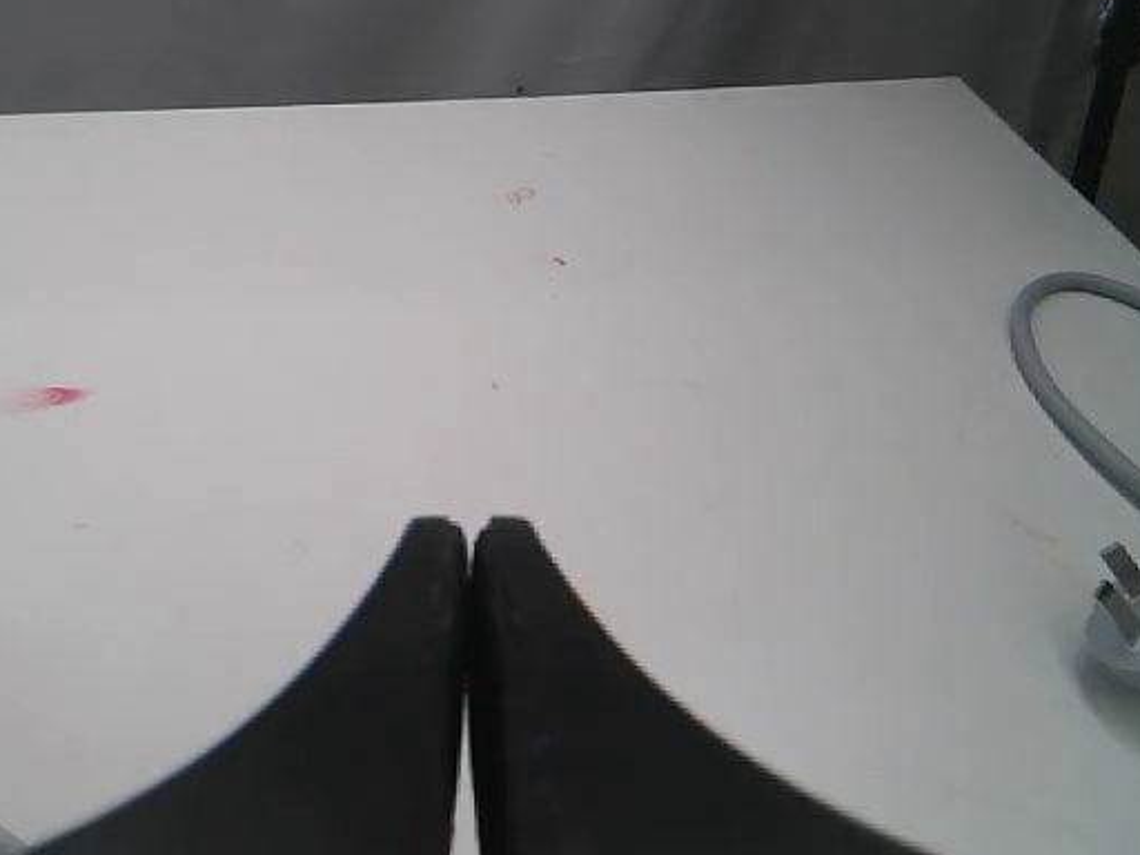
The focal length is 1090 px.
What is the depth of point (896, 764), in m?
0.294
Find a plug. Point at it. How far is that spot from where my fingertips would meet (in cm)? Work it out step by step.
Where the fingertips would meet: at (469, 651), depth ≈ 12.0 cm
Plug: at (1127, 631), depth ≈ 29.1 cm
Forward = object depth - fingertip depth = 29.1 - 12.0 = 17.1 cm
Right of the fingertips ≈ 17.5 cm
Down from the fingertips ≈ 4.2 cm
Total distance = √(forward² + right² + down²) = √(17.1² + 17.5² + 4.2²) = 24.8 cm
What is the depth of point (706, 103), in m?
0.651
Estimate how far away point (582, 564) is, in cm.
35.5
